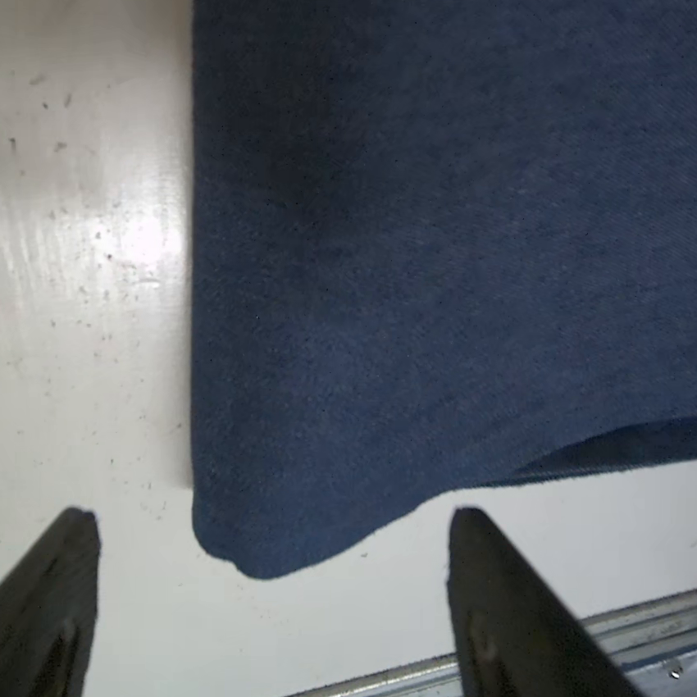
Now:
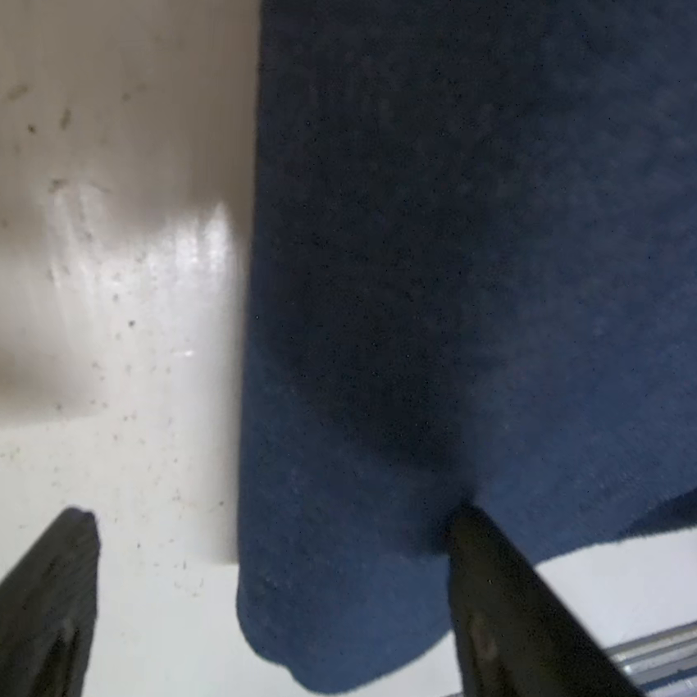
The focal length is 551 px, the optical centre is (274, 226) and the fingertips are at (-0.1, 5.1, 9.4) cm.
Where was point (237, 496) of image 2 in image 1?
[190, 416]
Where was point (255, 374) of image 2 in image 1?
[201, 301]
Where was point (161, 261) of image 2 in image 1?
[132, 207]
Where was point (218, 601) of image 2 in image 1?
[178, 525]
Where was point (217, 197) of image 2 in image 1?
[171, 158]
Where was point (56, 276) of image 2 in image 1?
[56, 215]
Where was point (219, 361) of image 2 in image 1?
[174, 294]
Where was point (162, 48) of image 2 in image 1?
[133, 55]
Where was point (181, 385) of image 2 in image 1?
[146, 312]
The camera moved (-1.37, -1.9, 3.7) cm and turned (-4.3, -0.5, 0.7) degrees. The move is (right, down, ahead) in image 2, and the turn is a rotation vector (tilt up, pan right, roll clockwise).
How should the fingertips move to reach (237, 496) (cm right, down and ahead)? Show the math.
Match in image 1: (190, 416)
Lens distortion: small
Without the rotation = (190, 416) rotated by (4.3, 0.5, -0.7) degrees = (199, 372)
Shift in y = 372 - 496 = -124 px
Pixels from centre = 372 - 226 = 146 px
Depth = (focal length · move down - pixels from centre · move ahead) / shift = (551 · (-1.9) - 146 · 3.7) / (-124) = (-1046.9 - 540.2) / (-124) = -1587.1 / (-124) = 12.8 cm
Right of the camera ≈ -0.9 cm
Down from the camera ≈ 5.9 cm
Offset = (right, down, depth) - fingertips = (-0.9, 5.9, 12.8) - (-0.1, 5.1, 9.4) = (-0.8, 0.8, 3.4) cm
Would the fingertips close on that exact spot? no
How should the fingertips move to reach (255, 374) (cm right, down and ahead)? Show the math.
Match in image 1: (201, 301)
Lens distortion: small
Without the rotation = (201, 301) rotated by (4.3, 0.5, -0.7) degrees = (207, 260)
Shift in y = 260 - 374 = -114 px
Pixels from centre = 260 - 226 = 34 px
Depth = (focal length · move down - pixels from centre · move ahead) / shift = (551 · (-1.9) - 34 · 3.7) / (-114) = (-1046.9 - 125.8) / (-114) = -1172.7 / (-114) = 10.3 cm
Right of the camera ≈ -0.4 cm
Down from the camera ≈ 2.6 cm
Offset = (right, down, depth) - fingertips = (-0.4, 2.6, 10.3) - (-0.1, 5.1, 9.4) = (-0.3, -2.5, 0.9) cm
Would the fingertips close on that exact spot? no
